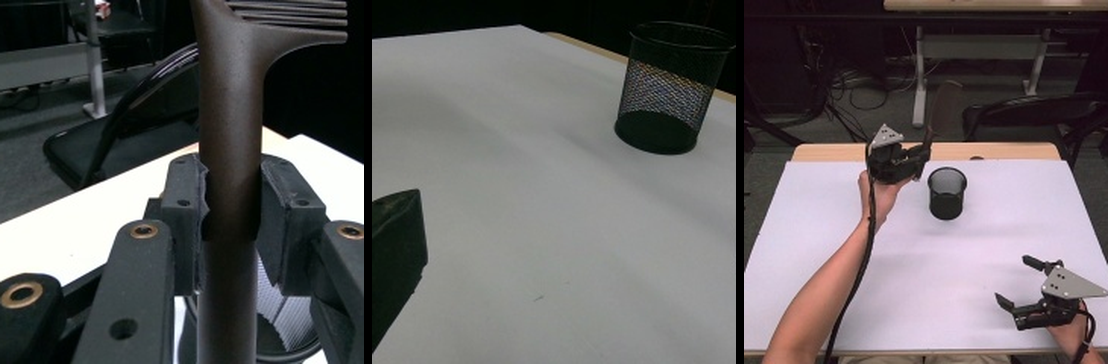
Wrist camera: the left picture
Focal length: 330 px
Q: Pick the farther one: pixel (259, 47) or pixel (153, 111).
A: pixel (153, 111)
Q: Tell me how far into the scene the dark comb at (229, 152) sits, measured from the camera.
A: around 9.7 cm
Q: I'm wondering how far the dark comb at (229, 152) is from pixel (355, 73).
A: around 106.1 cm
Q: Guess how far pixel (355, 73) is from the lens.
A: around 96.6 cm
